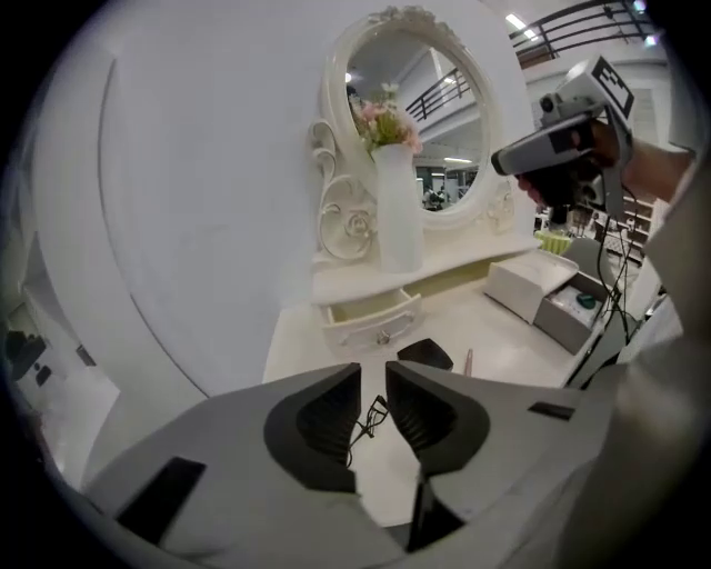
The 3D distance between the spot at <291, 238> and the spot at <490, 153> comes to 64.4cm.
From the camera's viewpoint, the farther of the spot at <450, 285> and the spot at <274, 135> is the spot at <450, 285>.
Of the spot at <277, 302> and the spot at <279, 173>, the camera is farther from the spot at <277, 302>.
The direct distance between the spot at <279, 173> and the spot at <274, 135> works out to 9.1cm.
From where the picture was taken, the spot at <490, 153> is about 37.7cm away.
